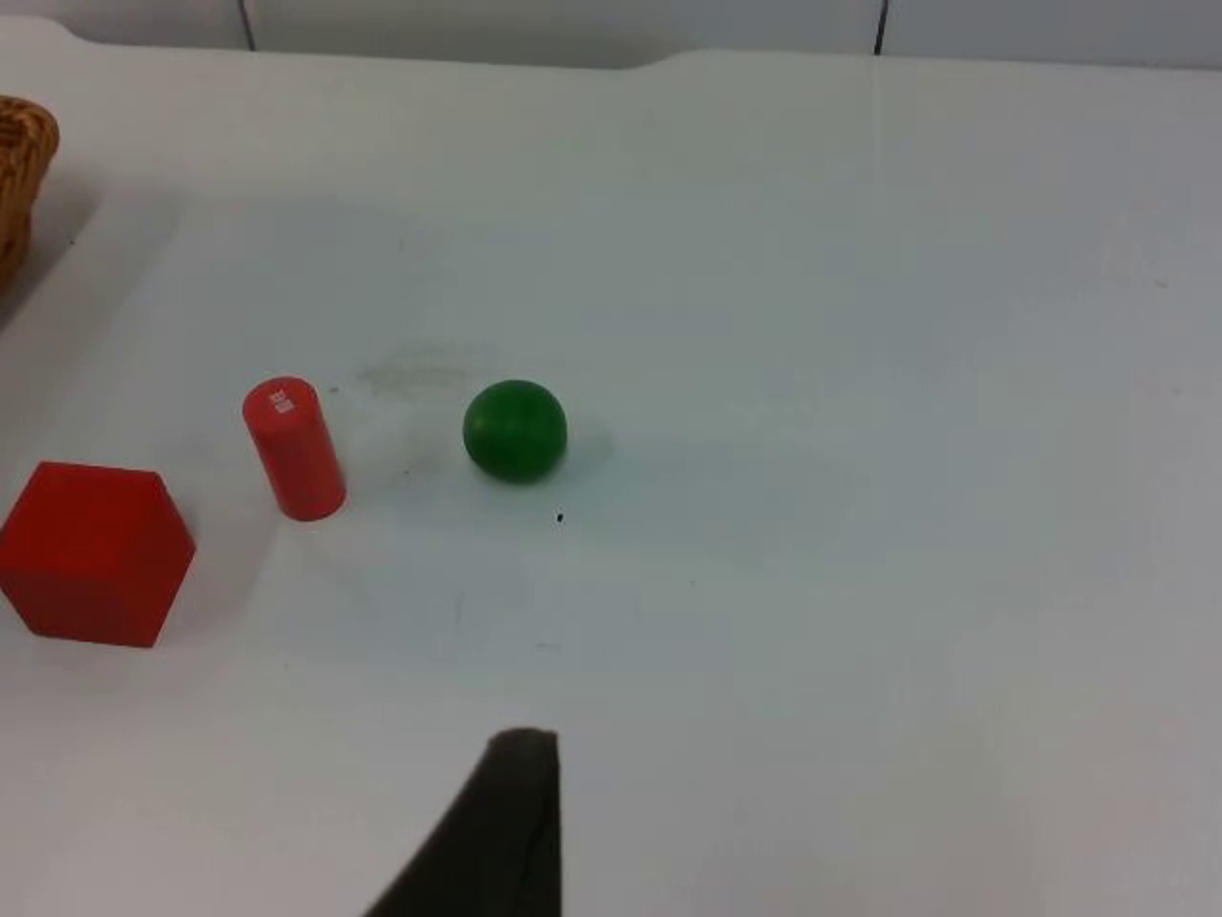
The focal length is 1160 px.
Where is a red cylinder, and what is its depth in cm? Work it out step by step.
Position in the image: (296, 449)
Opposite edges: (262, 460), (331, 438)
Apparent size = √((331 − 262)² + (460 − 438)²) = 72 px
Actual size ≈ 2.8 cm
Distance from the camera = focal length × actual size / apparent size = 1160 × 2.8 / 72 = 45.1 cm
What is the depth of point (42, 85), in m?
0.711
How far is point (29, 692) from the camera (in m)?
0.443
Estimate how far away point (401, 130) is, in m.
0.680
